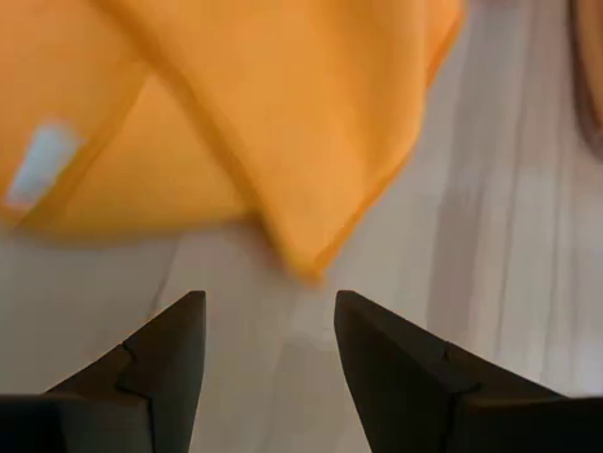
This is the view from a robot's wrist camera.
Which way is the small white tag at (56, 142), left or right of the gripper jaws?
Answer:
Left
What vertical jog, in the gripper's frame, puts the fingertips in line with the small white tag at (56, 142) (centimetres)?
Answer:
Up by 4.0 cm
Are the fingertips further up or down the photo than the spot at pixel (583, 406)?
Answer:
Up
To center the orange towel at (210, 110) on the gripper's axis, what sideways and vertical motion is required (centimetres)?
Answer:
Left by 2.0 cm and up by 4.6 cm
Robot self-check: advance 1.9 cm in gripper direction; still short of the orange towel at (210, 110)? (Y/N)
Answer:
Y
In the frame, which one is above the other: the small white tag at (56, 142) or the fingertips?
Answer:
The small white tag at (56, 142)
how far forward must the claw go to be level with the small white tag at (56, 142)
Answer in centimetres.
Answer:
1.5 cm
